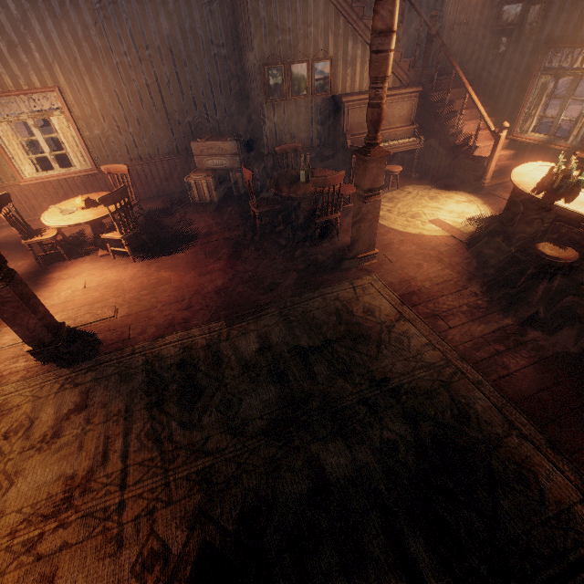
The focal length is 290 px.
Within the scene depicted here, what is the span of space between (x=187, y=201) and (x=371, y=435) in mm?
6677

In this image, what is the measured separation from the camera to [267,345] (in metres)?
3.49

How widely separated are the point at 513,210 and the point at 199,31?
6.99 metres

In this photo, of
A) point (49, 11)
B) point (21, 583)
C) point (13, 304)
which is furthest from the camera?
point (49, 11)

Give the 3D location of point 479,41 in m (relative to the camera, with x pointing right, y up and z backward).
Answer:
(4.37, 5.83, -6.80)

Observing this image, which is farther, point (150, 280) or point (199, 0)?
point (199, 0)

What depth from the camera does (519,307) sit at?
3736 mm

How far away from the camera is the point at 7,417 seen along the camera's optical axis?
300cm

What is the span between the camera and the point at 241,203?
689cm

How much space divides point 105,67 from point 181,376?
6.65 meters

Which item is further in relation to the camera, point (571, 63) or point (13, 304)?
point (571, 63)

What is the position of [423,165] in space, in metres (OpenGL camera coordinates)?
(3.47, 3.33, -7.69)

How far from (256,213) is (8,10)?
5.54 m

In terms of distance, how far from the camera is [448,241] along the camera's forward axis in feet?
16.5

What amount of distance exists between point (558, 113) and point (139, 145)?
898cm

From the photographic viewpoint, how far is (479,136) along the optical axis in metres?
6.71

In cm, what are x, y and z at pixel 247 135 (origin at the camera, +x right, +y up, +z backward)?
(-115, 407, -760)

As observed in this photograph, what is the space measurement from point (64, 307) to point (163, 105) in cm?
504

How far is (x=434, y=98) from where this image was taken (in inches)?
271

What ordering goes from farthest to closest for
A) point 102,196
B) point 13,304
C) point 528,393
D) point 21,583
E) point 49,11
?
point 49,11 > point 102,196 > point 13,304 > point 528,393 > point 21,583

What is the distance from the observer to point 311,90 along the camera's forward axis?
6352mm

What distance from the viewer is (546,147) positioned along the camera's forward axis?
611 centimetres
